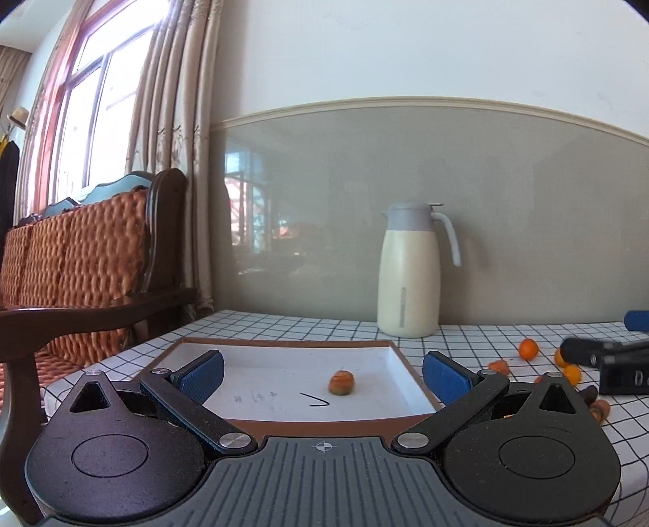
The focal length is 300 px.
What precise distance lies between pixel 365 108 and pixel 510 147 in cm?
39.3

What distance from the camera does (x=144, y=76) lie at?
0.756 metres

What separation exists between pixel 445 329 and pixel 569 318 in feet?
1.279

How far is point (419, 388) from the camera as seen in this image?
31.7 centimetres

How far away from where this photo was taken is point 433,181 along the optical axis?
68.5cm

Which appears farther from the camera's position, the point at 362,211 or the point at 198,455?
the point at 362,211

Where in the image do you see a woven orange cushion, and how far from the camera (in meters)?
[81, 251], 0.764 meters

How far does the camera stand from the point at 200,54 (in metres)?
0.739

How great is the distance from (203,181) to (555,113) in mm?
1031

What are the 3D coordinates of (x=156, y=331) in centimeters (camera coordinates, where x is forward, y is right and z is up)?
(67.3, -42.1, -13.1)

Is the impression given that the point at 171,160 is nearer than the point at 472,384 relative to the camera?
No

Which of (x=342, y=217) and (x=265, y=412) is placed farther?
(x=342, y=217)

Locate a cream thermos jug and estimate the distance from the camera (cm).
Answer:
(410, 271), 58.5 cm

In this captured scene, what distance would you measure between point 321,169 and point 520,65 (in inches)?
27.04

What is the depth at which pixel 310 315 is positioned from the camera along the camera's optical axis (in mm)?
808

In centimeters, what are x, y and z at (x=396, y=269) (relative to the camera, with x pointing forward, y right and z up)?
(59.8, 14.4, 2.0)

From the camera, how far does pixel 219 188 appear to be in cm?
84.0

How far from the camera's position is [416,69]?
2.174 ft

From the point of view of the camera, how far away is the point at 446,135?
0.659 meters
